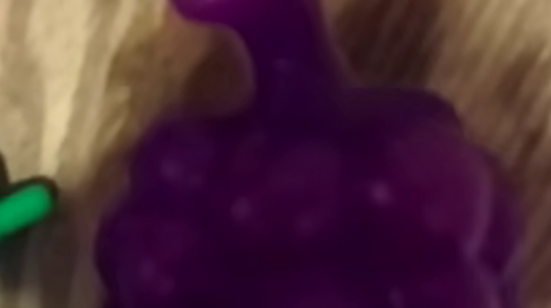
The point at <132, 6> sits 5 in from the camera.
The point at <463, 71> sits 5 in from the camera.
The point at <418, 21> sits 5 in from the camera.
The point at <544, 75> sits 5 in from the camera.
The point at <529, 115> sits 5 in from the camera.
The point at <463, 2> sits 5 in from the camera.
